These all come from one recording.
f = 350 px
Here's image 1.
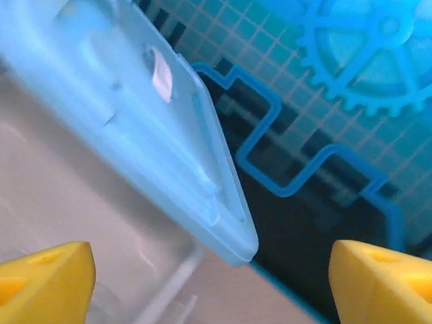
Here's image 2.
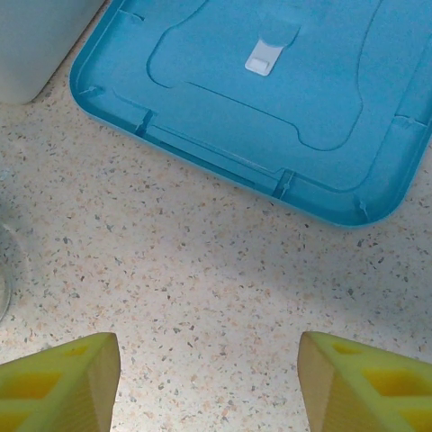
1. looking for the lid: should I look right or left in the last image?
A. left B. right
B.
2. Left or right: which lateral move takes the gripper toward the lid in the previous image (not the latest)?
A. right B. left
B.
